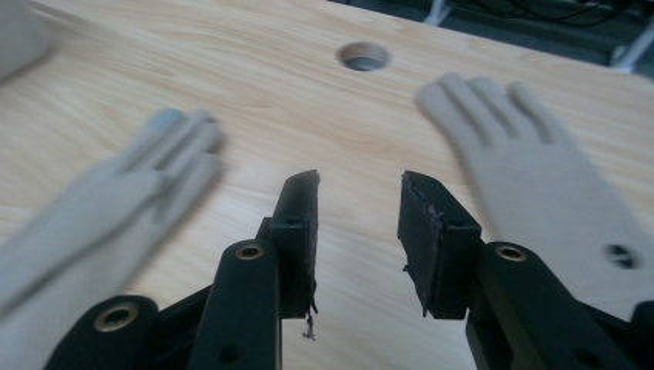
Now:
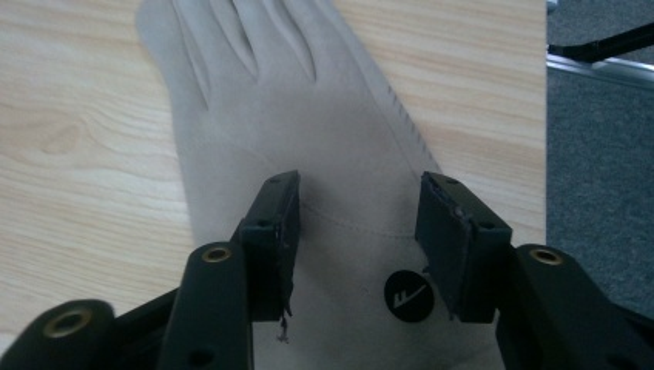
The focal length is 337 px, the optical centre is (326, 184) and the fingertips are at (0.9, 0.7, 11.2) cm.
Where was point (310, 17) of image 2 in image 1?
[541, 112]
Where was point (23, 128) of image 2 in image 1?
[361, 143]
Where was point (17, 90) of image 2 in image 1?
[351, 123]
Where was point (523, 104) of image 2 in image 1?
out of view
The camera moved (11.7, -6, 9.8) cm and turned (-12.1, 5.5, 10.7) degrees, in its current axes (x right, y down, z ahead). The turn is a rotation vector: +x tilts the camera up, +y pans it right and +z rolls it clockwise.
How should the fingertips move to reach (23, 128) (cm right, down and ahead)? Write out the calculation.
Match in image 1: (361, 143)
Lens distortion: small
With the camera's turn undone = (361, 143) rotated by (12.1, -5.5, -10.7) degrees = (314, 65)
Shift in x = 314 - 23 = 291 px
Pixels from centre = 314 - 326 = -12 px
Depth = (focal length * move right - pixels from centre * move ahead) / shift = (337 * 11.7 - (-12) * 9.8) / 291 = (3942.9 - (-117.6)) / 291 = 4060.5 / 291 = 14.0 cm
Right of the camera = (x - centre x) * depth / focal length = (23 - 326) * 14.0 / 337 = -12.6 cm
Down from the camera = (y - centre y) * depth / focal length = (128 - 184) * 14.0 / 337 = -2.3 cm
Offset = (right, down, depth) - fingertips = (-12.6, -2.3, 14.0) - (0.9, 0.7, 11.2) = (-13.5, -3.0, 2.8) cm
Between the fingers? no
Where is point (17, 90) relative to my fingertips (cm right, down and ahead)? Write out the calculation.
Match in image 1: (351, 123)
Lens distortion: small
With the camera's turn undone = (351, 123) rotated by (12.1, -5.5, -10.7) degrees = (300, 45)
Shift in x = 300 - 17 = 283 px
Pixels from centre = 300 - 326 = -26 px
Depth = (focal length * move right - pixels from centre * move ahead) / shift = (337 * 11.7 - (-26) * 9.8) / 283 = (3942.9 - (-254.8)) / 283 = 4197.7 / 283 = 14.8 cm
Right of the camera = (x - centre x) * depth / focal length = (17 - 326) * 14.8 / 337 = -13.6 cm
Down from the camera = (y - centre y) * depth / focal length = (90 - 184) * 14.8 / 337 = -4.1 cm
Offset = (right, down, depth) - fingertips = (-13.6, -4.1, 14.8) - (0.9, 0.7, 11.2) = (-14.5, -4.8, 3.6) cm
Between the fingers? no
